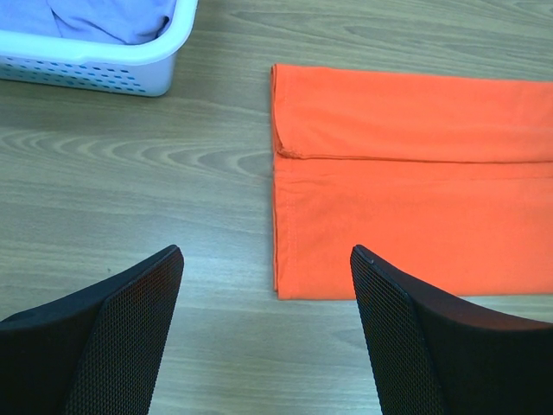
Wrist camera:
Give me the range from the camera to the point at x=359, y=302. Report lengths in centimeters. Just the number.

13.8

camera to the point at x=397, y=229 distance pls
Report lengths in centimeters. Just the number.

31.5

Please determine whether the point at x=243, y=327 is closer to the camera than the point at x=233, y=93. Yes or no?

yes

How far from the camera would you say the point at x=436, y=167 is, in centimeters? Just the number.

33.5

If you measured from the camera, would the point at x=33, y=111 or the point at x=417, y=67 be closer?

point at x=33, y=111

